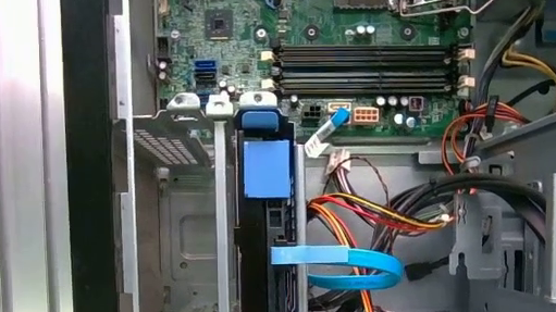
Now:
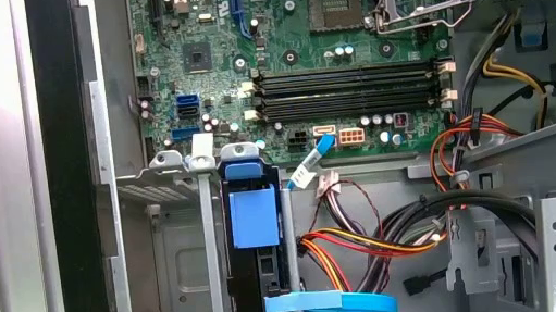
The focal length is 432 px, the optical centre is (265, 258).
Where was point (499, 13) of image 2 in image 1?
[523, 6]
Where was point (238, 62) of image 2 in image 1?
[259, 32]
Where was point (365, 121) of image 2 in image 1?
[380, 101]
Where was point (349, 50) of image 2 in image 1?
[371, 30]
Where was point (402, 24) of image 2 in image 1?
[425, 8]
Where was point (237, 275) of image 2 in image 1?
[245, 225]
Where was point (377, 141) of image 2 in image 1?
[390, 123]
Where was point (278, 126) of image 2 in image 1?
[293, 99]
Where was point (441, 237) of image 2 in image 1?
[449, 218]
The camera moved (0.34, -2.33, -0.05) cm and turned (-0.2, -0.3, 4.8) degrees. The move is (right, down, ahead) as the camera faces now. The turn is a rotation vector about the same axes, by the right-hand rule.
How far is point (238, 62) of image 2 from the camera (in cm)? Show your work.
Match in image 1: (259, 32)
Lens distortion: small
With the camera's turn undone = (259, 32) rotated by (0.2, 0.3, -4.8) degrees = (242, 31)
Disparity in y = 31 - 62 = -31 px
Pixels from centre = 31 - 258 = -227 px
Depth = (focal length * move down - pixels from centre * move ahead) / disparity = (432 * (-2.33) - (-227) * (-0.05)) / (-31) = (-1006.56 - 11.35) / (-31) = -1017.91 / (-31) = 32.8 cm
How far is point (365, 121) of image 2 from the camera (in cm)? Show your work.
Match in image 1: (380, 101)
Lens distortion: small
With the camera's turn undone = (380, 101) rotated by (0.2, 0.3, -4.8) degrees = (369, 90)
Disparity in y = 90 - 121 = -31 px
Pixels from centre = 90 - 258 = -168 px
Depth = (focal length * move down - pixels from centre * move ahead) / disparity = (432 * (-2.33) - (-168) * (-0.05)) / (-31) = (-1006.56 - 8.4) / (-31) = -1014.96 / (-31) = 32.7 cm
